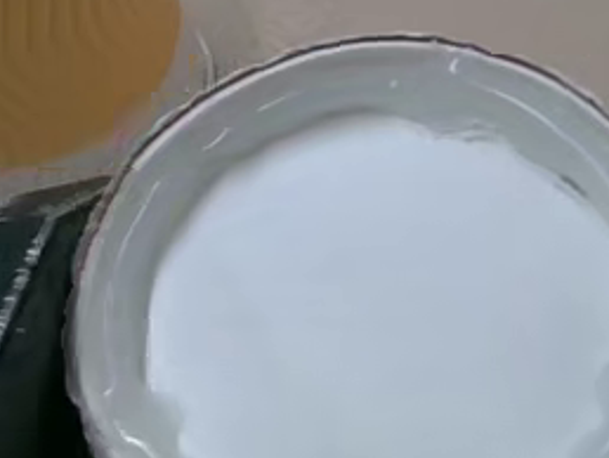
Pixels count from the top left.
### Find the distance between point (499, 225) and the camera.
Approximately 78 mm.

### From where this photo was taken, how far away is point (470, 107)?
Approximately 82 mm.

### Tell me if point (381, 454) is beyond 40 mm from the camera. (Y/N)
Y.

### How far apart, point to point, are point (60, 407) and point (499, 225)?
Approximately 38 mm.

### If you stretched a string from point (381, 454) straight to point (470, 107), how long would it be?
Approximately 31 mm.

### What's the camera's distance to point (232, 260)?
Approximately 78 mm.

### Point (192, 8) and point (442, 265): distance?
Approximately 146 mm.

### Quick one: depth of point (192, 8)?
Approximately 208 mm.

